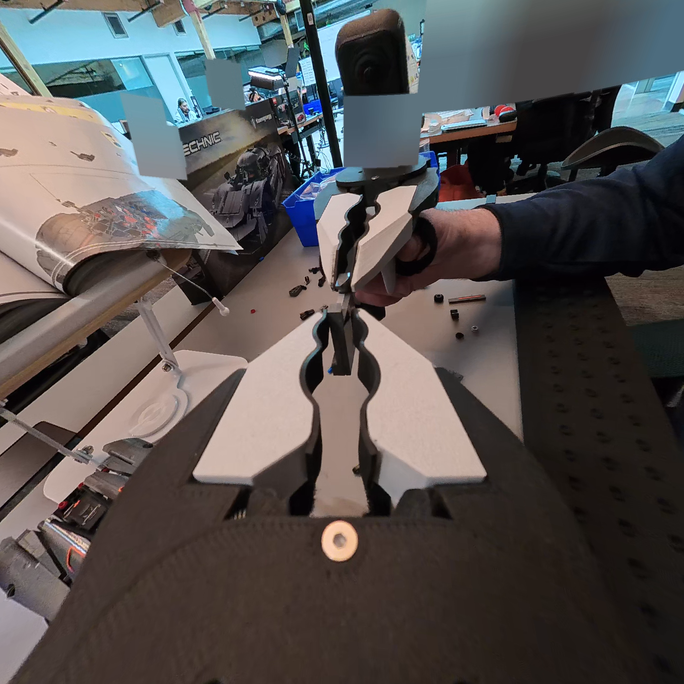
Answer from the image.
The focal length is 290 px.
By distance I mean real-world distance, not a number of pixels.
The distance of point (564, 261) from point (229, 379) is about 39.8 cm.
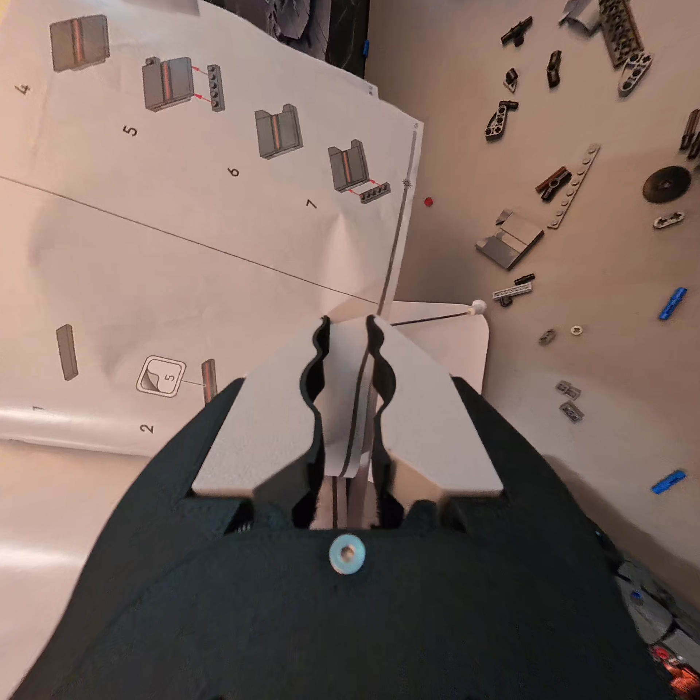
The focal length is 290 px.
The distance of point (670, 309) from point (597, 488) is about 15.2 cm.
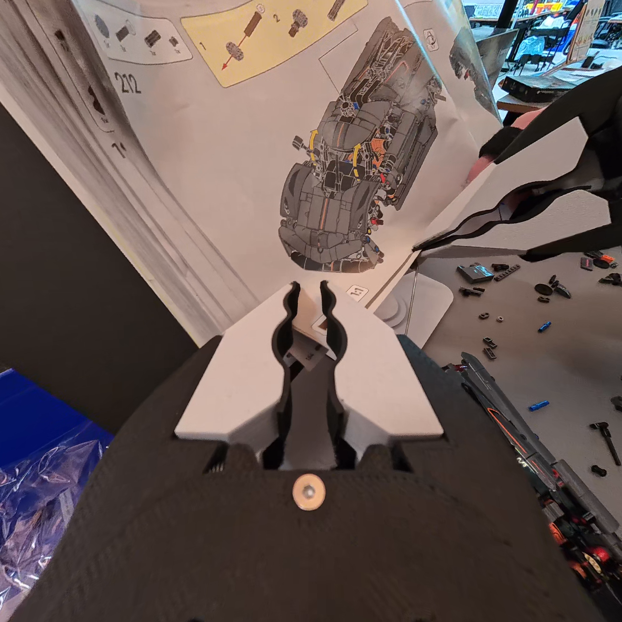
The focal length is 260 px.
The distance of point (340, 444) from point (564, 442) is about 23.9 cm.
